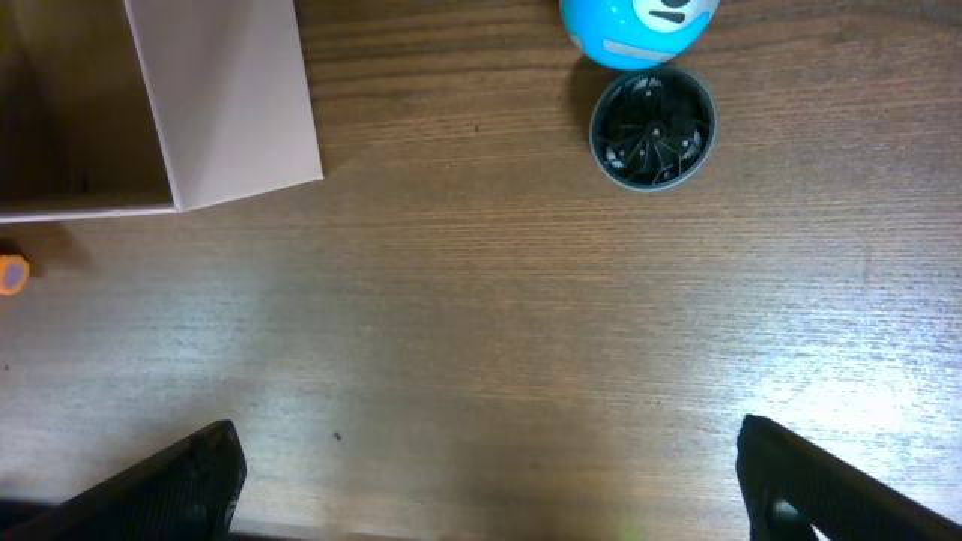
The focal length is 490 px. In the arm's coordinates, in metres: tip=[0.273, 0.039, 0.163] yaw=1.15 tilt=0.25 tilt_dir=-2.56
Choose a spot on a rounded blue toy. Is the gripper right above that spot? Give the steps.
Rounded blue toy: at (629, 32)
Spot straight below the gripper: (548, 241)
Gap right in the picture ≈ 0.029 m
Gap up in the picture ≈ 0.092 m
Picture right, in the arm's axes = (cos(yaw), sin(yaw)) = (cos(1.15), sin(1.15)) = (0.408, 0.913)
Picture up, in the arm's axes = (-sin(yaw), cos(yaw)) = (-0.913, 0.408)
Move = gap right · picture right + gap up · picture up = 0.029 · (0.408, 0.913) + 0.092 · (-0.913, 0.408) = (-0.072, 0.064) m
New position = tip + move = (0.273, 0.039) + (-0.072, 0.064) = (0.201, 0.103) m
Distance to move = √((-0.072)² + 0.064²) = 0.096 m
Lined up (within 0.02 m)? 0.096 ≥ 0.02, so no
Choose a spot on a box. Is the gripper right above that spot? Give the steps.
Box: at (95, 113)
Spot straight below the gripper: (548, 241)
Gap right in the picture ≈ -0.278 m
Gap up in the picture ≈ 0.064 m
Picture right, in the arm's axes = (cos(yaw), sin(yaw)) = (cos(1.15), sin(1.15)) = (0.408, 0.913)
Picture up, in the arm's axes = (-sin(yaw), cos(yaw)) = (-0.913, 0.408)
Move = gap right · picture right + gap up · picture up = -0.278 · (0.408, 0.913) + 0.064 · (-0.913, 0.408) = (-0.172, -0.228) m
New position = tip + move = (0.273, 0.039) + (-0.172, -0.228) = (0.101, -0.189) m
Distance to move = √((-0.172)² + (-0.228)²) = 0.286 m
Lined up (within 0.02 m)? 0.286 ≥ 0.02, so no
